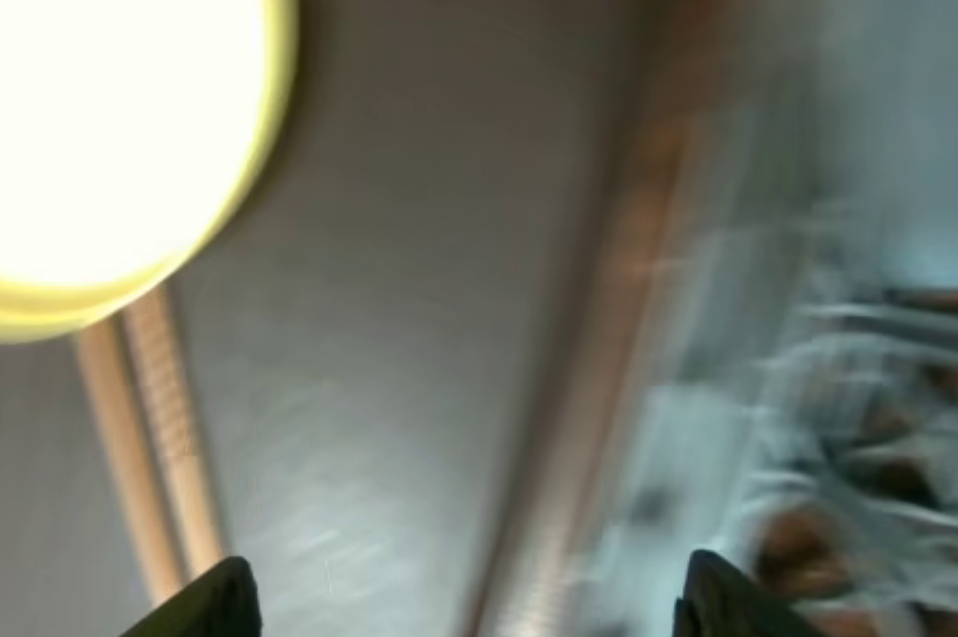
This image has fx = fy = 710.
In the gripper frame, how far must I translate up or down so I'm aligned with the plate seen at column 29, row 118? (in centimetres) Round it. 4 centimeters up
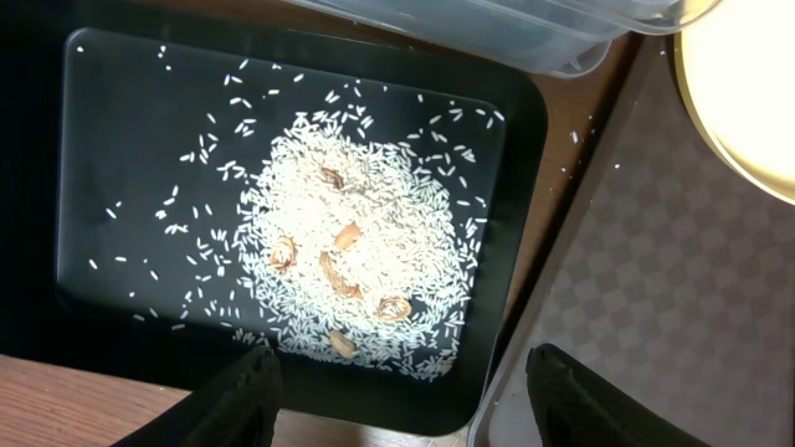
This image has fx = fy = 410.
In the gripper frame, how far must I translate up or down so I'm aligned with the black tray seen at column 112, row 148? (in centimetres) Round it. 1 centimeter up
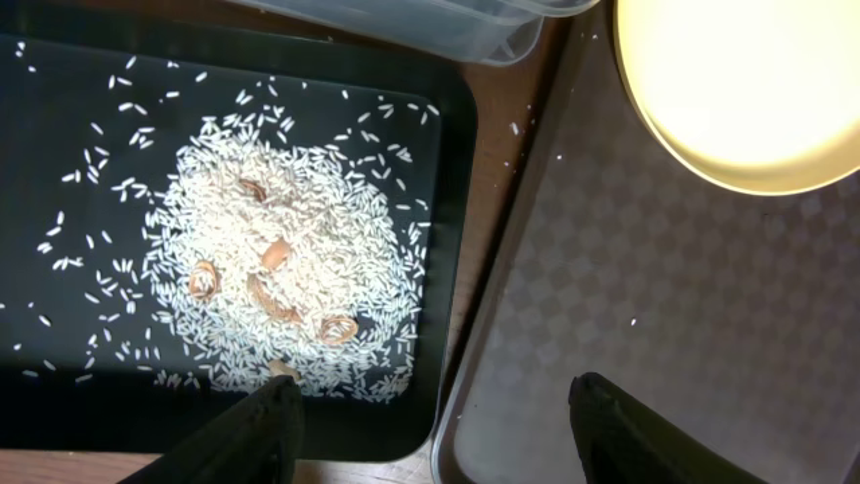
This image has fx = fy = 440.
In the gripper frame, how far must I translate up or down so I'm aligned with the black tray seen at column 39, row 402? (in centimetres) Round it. 10 centimeters down
